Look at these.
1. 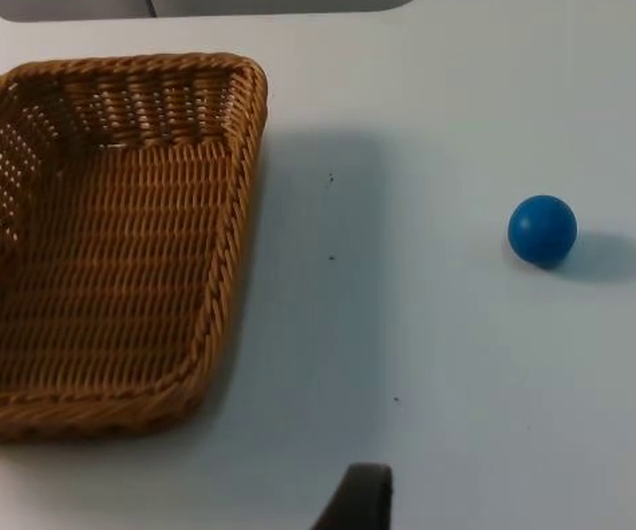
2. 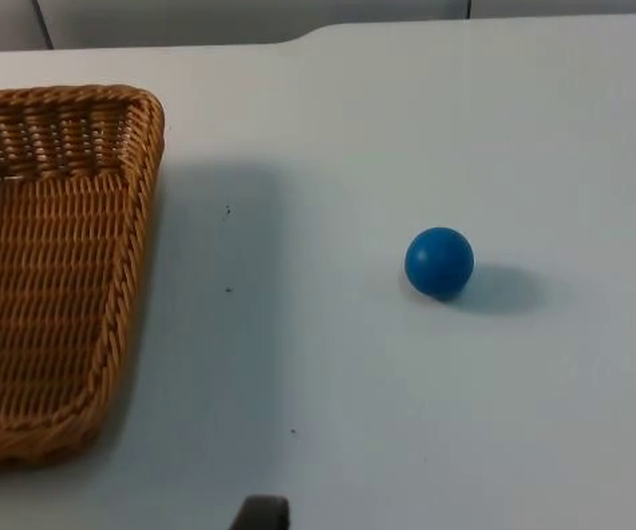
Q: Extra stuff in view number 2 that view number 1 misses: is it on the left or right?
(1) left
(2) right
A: (2) right
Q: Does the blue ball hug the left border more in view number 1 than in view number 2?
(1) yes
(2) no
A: (2) no
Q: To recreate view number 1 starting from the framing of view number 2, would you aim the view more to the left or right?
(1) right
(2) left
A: (2) left
